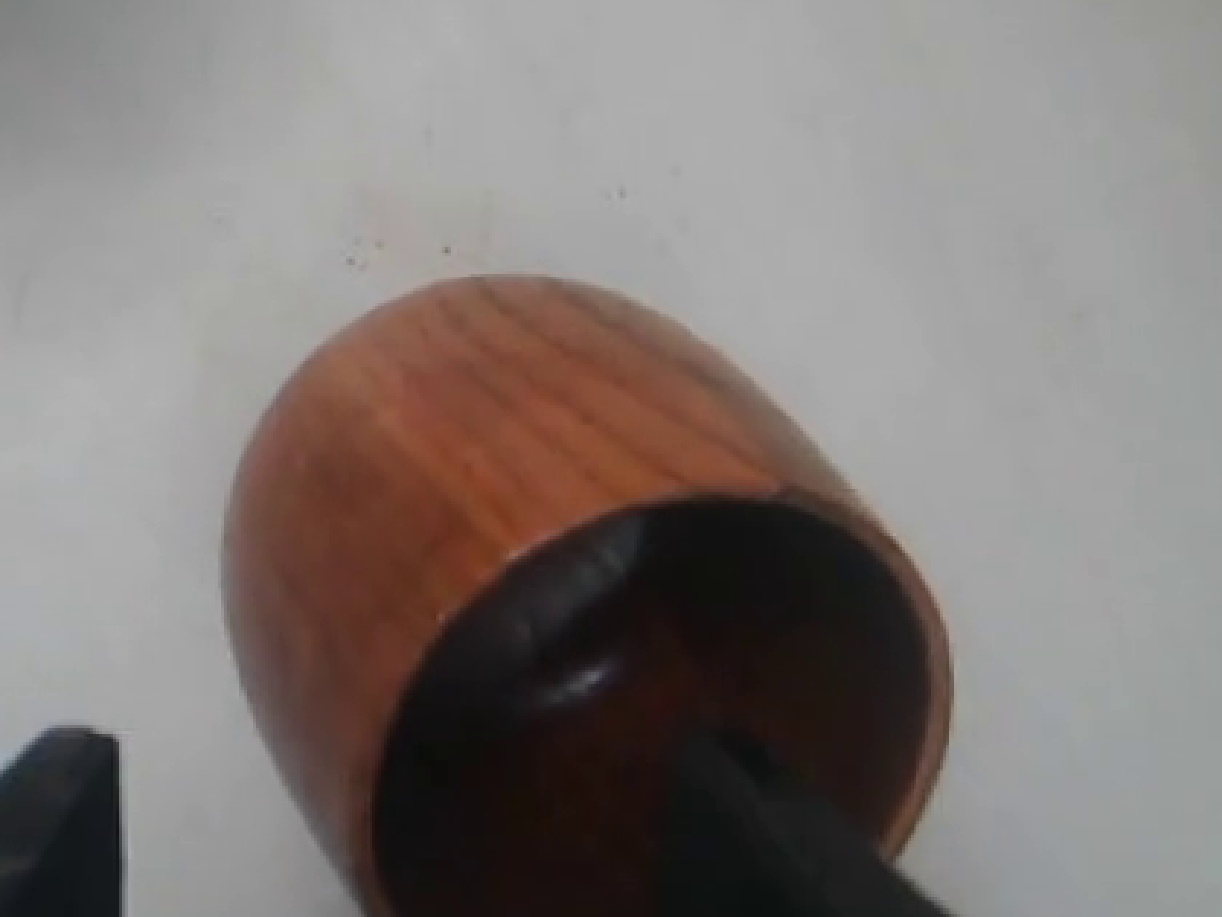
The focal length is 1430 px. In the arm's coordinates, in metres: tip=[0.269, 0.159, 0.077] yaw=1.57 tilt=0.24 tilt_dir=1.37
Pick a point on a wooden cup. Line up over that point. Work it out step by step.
Wooden cup: pixel (533, 540)
Going straight down, the gripper lands at: (335, 655)
Offset right in the picture ≈ 0.016 m
Offset up in the picture ≈ 0.017 m
Picture right, in the arm's axes = (cos(yaw), sin(yaw)) = (cos(1.57), sin(1.57)) = (0.001, 1.000)
Picture up, in the arm's axes = (-sin(yaw), cos(yaw)) = (-1.000, 0.001)
Move = offset right * picture right + offset up * picture up = 0.016 * (0.001, 1.000) + 0.017 * (-1.000, 0.001) = (-0.017, 0.016) m
Goal = tip + move = (0.269, 0.159) + (-0.017, 0.016) = (0.252, 0.175) m
Length of the move = sqrt((-0.017)^2 + 0.016^2) = 0.023 m
Lined up before moving (within 0.02 m)? 0.023 >= 0.02, so no
